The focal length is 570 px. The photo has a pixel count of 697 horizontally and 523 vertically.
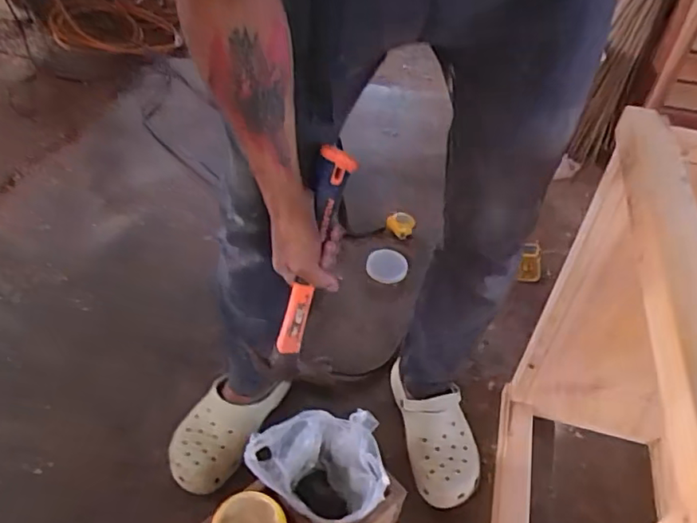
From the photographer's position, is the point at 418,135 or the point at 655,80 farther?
the point at 418,135

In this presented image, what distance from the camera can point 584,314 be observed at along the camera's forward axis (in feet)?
2.680

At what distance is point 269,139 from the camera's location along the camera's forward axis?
565 millimetres

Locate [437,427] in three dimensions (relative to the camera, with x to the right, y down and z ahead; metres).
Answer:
(0.146, 0.273, 0.930)

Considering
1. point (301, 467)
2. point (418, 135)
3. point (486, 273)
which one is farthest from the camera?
point (418, 135)

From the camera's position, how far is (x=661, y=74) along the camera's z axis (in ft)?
4.597

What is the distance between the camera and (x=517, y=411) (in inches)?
37.82

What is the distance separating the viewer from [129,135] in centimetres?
151.4

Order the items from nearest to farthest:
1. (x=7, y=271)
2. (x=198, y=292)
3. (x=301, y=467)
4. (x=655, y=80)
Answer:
(x=301, y=467), (x=7, y=271), (x=198, y=292), (x=655, y=80)

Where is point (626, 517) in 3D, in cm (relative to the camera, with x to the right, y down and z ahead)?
(43.4, 40.0, 88.4)

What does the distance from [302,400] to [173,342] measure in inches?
12.68

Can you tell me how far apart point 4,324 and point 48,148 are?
1.850ft

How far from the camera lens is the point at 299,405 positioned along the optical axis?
1.029 metres

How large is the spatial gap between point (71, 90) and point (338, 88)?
131.6 cm

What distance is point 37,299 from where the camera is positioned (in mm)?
1106

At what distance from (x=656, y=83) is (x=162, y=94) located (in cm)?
131.3

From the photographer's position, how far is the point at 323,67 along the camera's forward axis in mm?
577

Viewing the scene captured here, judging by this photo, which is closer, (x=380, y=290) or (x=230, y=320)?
(x=230, y=320)

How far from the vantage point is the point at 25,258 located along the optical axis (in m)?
1.142

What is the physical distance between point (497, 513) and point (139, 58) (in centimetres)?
151.5

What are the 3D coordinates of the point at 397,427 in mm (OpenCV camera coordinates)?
(84, 284, 968)

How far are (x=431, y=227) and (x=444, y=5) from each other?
37.02 inches

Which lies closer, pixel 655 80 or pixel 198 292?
pixel 198 292
